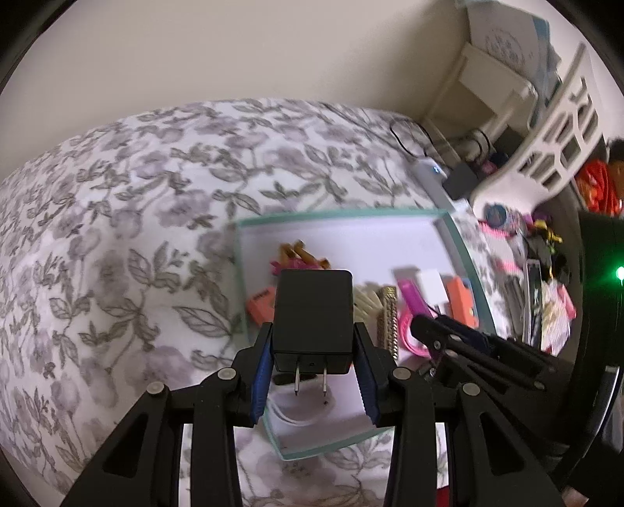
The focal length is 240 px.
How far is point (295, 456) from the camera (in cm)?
15.6
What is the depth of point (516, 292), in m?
0.319
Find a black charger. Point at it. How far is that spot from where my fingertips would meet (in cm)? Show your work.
Where the fingertips would meet: at (310, 331), depth ≈ 13.1 cm
Black charger: at (313, 316), depth ≈ 11.7 cm
Forward = object depth − fingertip depth = 11.7 − 13.1 = -1.4 cm
Right of the fingertips ≈ 0.1 cm
Down from the fingertips ≈ -1.1 cm
Total distance = √(forward² + right² + down²) = √((-1.4)² + 0.1² + (-1.1)²) = 1.8 cm
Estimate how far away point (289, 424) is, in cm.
17.7
